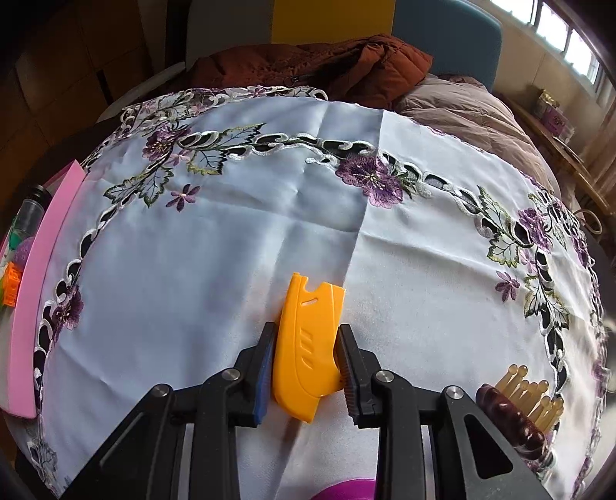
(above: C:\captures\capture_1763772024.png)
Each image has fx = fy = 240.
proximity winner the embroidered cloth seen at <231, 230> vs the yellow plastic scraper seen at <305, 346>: the yellow plastic scraper
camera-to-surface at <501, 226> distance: 0.168 m
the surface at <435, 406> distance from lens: 0.064 m
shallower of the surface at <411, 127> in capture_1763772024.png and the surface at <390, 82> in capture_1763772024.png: the surface at <411, 127> in capture_1763772024.png
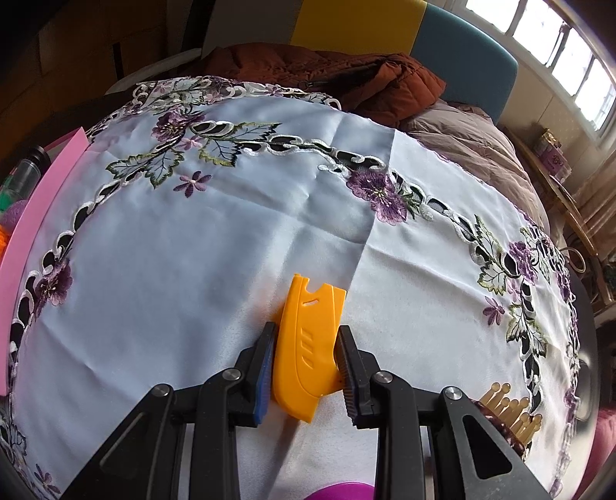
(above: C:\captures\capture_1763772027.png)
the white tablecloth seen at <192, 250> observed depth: 0.133 m
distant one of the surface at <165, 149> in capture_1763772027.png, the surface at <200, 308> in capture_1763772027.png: the surface at <165, 149> in capture_1763772027.png
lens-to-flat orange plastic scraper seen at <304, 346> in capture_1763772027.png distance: 0.099 m
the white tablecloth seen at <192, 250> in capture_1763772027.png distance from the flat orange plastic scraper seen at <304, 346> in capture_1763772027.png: 0.089 m
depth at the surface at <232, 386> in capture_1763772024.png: 0.071 m
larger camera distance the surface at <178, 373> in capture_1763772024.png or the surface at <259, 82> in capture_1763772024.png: the surface at <259, 82> in capture_1763772024.png
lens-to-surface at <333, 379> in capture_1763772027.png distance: 0.094 m
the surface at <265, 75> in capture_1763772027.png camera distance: 0.397 m
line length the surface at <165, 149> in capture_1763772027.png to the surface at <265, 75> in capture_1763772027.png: 0.397 m
